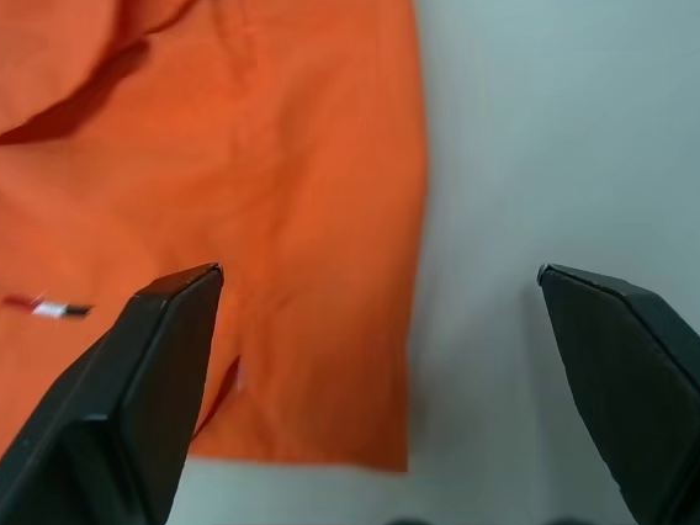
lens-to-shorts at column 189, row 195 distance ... 13.7 cm
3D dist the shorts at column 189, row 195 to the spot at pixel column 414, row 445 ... 9.0 cm
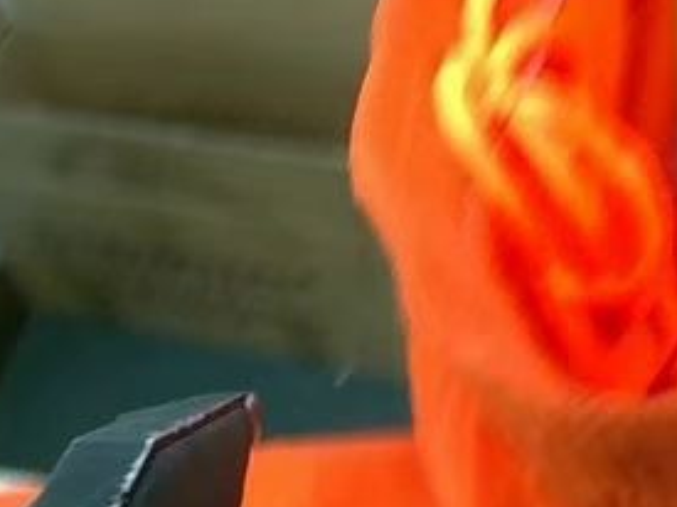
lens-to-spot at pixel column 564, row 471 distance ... 7.5 cm
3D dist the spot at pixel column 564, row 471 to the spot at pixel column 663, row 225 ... 4.4 cm
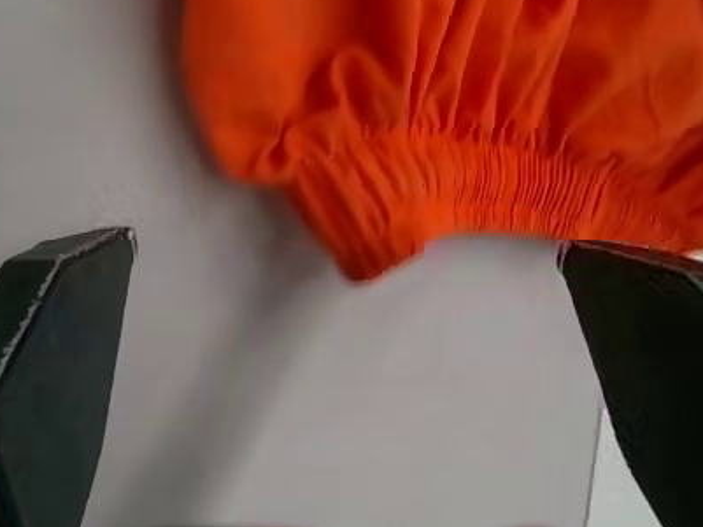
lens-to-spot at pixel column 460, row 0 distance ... 13.5 cm
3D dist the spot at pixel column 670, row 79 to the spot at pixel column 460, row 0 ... 7.4 cm
